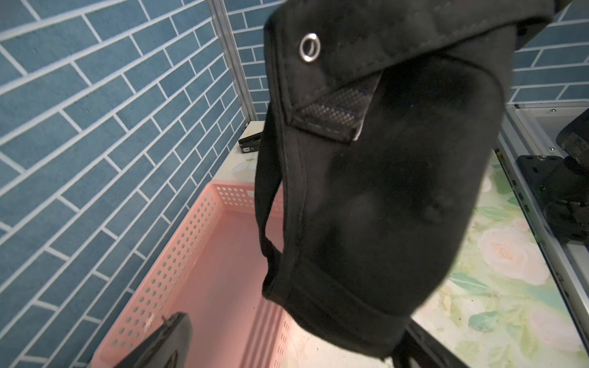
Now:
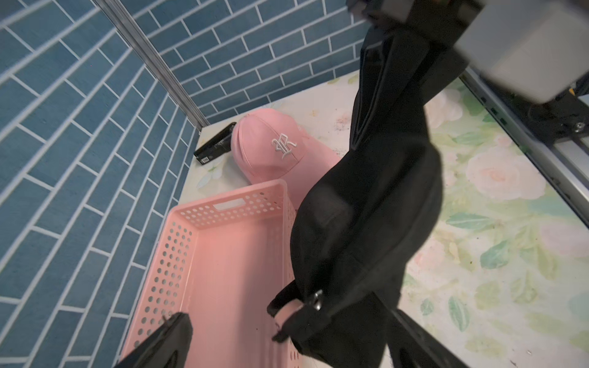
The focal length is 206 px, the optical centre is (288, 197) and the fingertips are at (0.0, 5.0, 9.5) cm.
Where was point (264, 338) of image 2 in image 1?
[258, 317]
